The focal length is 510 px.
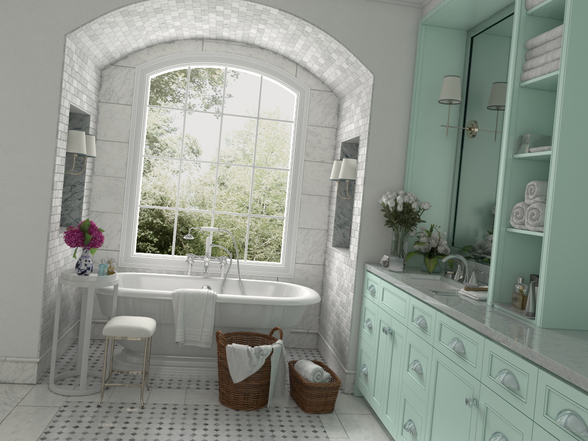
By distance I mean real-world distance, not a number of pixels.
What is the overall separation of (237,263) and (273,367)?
153 centimetres

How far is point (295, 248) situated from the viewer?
5.50 m

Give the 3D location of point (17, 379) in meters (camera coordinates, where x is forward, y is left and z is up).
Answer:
(3.98, 2.16, -1.41)

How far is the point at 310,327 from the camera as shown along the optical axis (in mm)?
5553

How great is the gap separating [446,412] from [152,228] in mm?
8379

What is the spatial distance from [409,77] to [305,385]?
8.79 ft

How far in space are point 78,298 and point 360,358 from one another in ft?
9.28

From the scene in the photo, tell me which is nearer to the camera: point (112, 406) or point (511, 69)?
point (511, 69)

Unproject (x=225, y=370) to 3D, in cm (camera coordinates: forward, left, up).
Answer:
(388, 52, -131)

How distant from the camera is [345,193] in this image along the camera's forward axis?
5.28 meters

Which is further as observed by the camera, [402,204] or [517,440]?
[402,204]

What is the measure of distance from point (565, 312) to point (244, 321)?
2.67 meters

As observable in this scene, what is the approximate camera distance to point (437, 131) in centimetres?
438

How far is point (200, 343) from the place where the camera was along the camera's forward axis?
4240 mm

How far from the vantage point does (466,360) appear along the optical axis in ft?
8.37

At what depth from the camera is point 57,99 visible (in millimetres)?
3969

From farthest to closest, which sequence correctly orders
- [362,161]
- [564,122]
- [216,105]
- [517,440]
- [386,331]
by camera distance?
[216,105] > [362,161] > [386,331] > [564,122] > [517,440]

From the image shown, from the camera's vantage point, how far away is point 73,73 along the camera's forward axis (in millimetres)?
4238

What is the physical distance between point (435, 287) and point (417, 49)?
2013 millimetres

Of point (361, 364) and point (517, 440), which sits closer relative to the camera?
point (517, 440)

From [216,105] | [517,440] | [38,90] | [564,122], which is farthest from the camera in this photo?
[216,105]

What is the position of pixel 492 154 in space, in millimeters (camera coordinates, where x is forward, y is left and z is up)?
(3836, -1500, 339)

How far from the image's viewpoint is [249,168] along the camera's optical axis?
1050 cm
